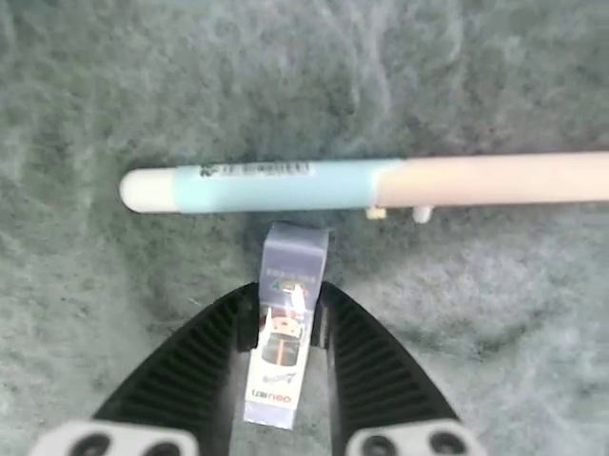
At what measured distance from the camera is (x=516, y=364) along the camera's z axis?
0.141 meters

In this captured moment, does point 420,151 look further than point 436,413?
Yes

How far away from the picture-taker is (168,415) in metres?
0.082

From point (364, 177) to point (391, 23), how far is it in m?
0.036

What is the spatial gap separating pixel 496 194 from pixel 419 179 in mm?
20

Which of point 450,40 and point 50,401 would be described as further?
point 50,401

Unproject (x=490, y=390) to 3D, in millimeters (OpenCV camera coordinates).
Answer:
(60, 55, 146)

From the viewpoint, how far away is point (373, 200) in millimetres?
109

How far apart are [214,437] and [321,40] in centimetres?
8.9

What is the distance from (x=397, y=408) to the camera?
0.280 feet

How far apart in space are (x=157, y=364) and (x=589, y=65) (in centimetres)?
12.2

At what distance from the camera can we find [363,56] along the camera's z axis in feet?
0.337

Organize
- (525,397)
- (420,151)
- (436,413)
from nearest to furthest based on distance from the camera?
(436,413), (420,151), (525,397)

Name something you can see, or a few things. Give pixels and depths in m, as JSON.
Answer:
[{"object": "grey worktop", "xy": [144, 76], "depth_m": 0.106}, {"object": "eraser", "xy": [284, 328], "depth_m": 0.123}, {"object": "pen", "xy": [381, 183], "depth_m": 0.107}]

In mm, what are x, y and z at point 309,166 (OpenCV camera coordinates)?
(-1, -16, 110)

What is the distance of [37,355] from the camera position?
14.4 centimetres

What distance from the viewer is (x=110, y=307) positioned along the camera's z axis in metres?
0.135

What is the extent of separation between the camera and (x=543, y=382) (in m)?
0.144
